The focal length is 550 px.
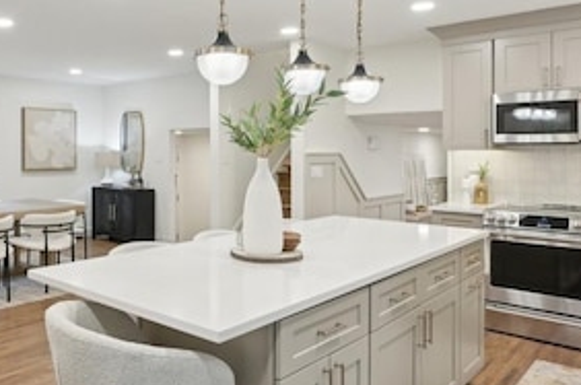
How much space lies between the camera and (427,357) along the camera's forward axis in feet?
9.45

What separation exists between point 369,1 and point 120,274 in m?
2.95

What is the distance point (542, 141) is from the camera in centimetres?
489

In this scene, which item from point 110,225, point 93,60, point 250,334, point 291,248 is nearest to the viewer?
point 250,334

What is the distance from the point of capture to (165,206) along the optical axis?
25.5ft

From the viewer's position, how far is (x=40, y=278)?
1873mm

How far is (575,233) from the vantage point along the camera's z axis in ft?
14.9

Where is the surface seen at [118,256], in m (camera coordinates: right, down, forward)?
(-0.81, 0.30, 2.46)

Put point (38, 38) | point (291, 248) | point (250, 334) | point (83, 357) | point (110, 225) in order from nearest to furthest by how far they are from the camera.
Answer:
point (83, 357) < point (250, 334) < point (291, 248) < point (38, 38) < point (110, 225)

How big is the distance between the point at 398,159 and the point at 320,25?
267 centimetres

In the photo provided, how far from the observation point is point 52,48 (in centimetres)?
520

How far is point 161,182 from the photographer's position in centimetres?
780

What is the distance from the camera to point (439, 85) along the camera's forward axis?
568 cm

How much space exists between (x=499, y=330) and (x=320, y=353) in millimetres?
3229

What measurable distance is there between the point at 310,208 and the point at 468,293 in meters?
2.28

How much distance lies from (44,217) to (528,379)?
13.1 ft

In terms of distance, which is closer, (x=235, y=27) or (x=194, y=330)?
(x=194, y=330)

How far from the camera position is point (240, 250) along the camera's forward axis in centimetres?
258

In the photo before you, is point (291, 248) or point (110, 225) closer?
point (291, 248)

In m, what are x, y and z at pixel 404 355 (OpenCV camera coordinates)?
(0.45, 0.70, 2.64)

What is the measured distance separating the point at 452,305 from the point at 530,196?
2.48m

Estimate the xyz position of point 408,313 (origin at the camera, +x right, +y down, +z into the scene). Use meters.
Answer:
(0.47, 0.52, 2.66)

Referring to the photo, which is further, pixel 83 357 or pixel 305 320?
pixel 305 320
